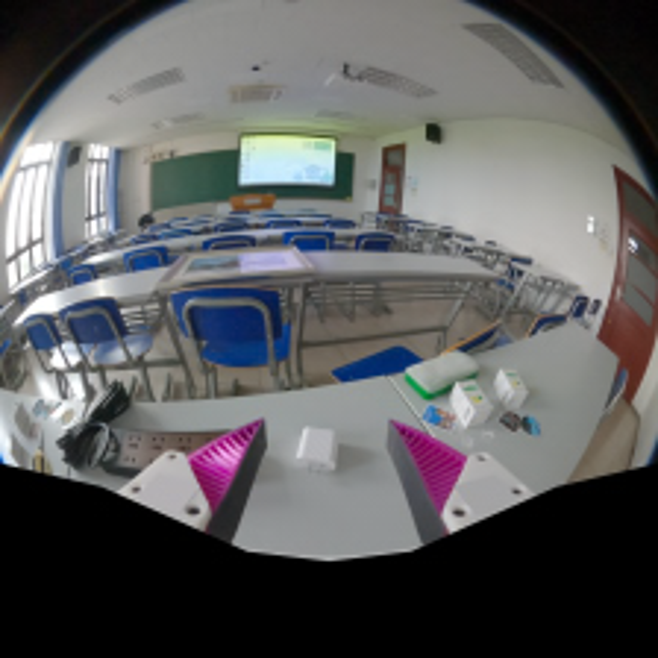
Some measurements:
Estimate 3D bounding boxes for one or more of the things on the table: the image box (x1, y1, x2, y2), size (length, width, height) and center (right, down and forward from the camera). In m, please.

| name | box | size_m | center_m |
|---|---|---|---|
| small white box | [297, 426, 338, 470] | [0.050, 0.048, 0.025] | [-0.015, 0.158, 0.311] |

